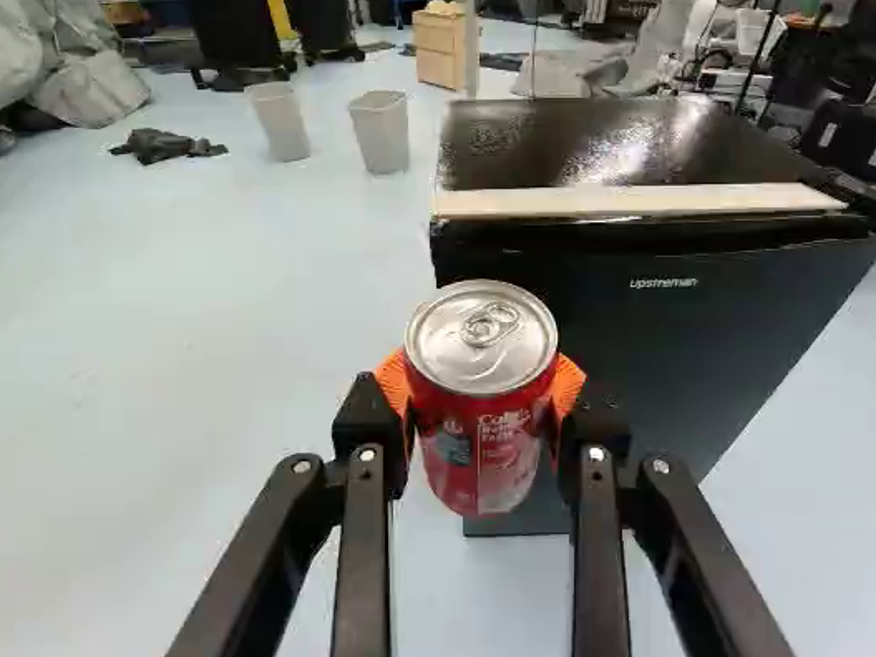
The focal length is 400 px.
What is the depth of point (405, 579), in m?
0.825
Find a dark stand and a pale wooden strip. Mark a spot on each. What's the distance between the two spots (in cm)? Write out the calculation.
Dark stand: at (231, 632), depth ≈ 8.0 cm
Pale wooden strip: at (662, 199), depth ≈ 42.5 cm
Difference across the image ≈ 29.6 cm
Depth difference = 42.5 - 8.0 = 34.5 cm
Total distance = √(difference across the image² + depth difference²) = √(29.6² + 34.5²) = 45.5 cm
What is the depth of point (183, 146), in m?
2.506
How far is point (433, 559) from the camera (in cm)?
85.3
